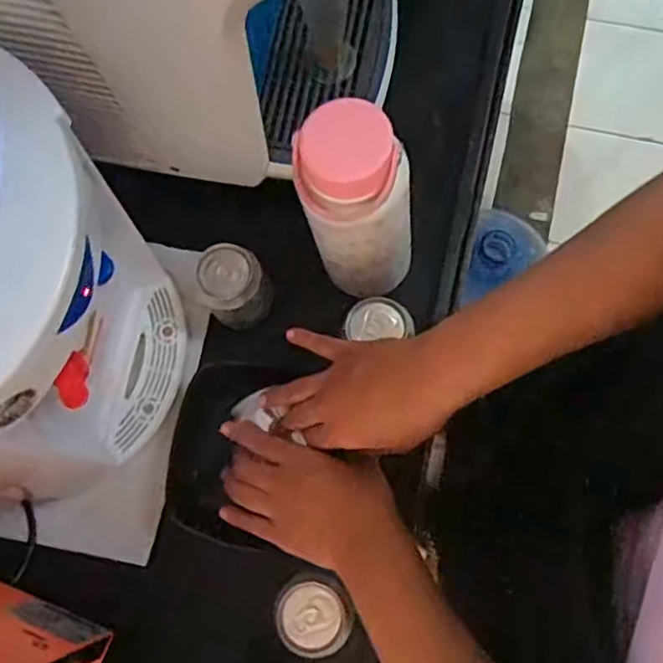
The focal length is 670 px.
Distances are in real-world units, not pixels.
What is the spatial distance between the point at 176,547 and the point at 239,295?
0.28 meters

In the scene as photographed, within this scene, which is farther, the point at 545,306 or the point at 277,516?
the point at 277,516

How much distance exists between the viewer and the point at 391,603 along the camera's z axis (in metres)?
0.45

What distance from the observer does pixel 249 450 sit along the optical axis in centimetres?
56.4

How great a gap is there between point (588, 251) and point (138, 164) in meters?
0.46

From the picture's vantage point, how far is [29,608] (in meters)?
0.54

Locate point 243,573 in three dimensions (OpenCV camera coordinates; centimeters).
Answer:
(-9.4, 25.6, 70.9)

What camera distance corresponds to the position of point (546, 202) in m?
1.49

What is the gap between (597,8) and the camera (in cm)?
158.5

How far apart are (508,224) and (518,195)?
0.45 metres

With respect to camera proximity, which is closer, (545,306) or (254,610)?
(545,306)

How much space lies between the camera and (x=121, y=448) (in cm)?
64.6

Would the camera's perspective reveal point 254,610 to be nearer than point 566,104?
Yes

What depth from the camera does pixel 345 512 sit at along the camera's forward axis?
0.49 meters

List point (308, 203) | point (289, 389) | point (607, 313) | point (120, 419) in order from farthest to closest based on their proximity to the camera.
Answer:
point (120, 419) > point (289, 389) > point (308, 203) > point (607, 313)

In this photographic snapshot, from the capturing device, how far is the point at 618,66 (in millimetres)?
1636

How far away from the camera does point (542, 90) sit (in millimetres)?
1491

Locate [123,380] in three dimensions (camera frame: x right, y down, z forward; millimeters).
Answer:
(-203, 48, 653)

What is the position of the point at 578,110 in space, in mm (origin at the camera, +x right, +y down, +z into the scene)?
(634, -567, 1718)

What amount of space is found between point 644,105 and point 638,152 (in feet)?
0.67

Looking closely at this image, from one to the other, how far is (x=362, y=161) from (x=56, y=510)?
17.93 inches

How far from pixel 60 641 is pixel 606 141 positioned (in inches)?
59.68

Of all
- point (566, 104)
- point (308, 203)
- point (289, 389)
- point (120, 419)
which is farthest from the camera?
point (566, 104)
